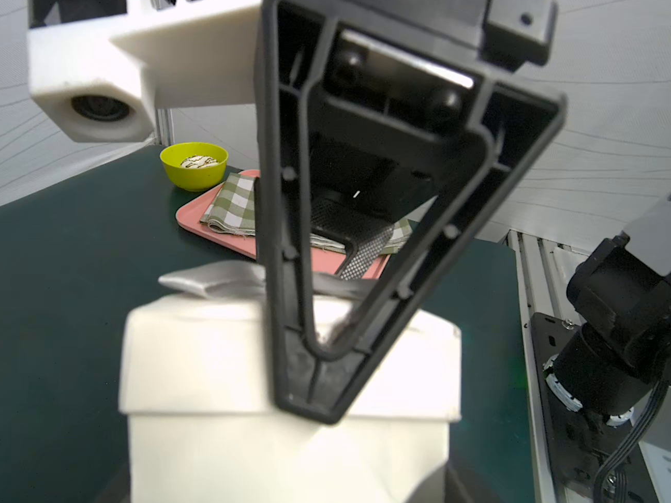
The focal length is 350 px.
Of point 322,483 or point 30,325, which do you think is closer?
point 322,483

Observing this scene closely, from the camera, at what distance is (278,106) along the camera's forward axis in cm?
7.2

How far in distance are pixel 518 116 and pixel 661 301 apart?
288 millimetres

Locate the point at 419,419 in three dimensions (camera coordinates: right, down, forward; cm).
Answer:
(1.8, 3.6, 8.2)

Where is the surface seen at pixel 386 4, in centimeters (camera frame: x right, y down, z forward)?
(0.9, -4.5, 7.1)

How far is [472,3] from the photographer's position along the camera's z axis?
0.075 m

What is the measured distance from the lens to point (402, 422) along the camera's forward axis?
8.1 cm

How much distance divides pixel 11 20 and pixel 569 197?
85.3 cm

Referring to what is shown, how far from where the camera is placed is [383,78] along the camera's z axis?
0.074 metres

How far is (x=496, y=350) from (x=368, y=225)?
322mm

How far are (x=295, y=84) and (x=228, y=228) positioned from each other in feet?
1.425

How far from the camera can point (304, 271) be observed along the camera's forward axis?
7.4 cm

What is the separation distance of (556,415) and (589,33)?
0.438 metres

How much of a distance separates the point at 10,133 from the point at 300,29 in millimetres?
637

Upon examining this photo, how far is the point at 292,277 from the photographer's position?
75mm

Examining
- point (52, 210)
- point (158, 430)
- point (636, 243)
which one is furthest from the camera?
point (52, 210)

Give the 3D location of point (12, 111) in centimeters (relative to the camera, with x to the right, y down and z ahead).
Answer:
(-48.4, -19.7, 46.0)

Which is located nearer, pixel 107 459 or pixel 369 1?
pixel 369 1

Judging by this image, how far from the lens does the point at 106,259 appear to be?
1.333 ft

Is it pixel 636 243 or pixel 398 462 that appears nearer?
pixel 398 462

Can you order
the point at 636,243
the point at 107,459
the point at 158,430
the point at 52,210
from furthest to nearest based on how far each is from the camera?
the point at 52,210 > the point at 636,243 > the point at 107,459 > the point at 158,430

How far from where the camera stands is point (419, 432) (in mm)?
82

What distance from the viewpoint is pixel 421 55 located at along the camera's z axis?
0.070 m
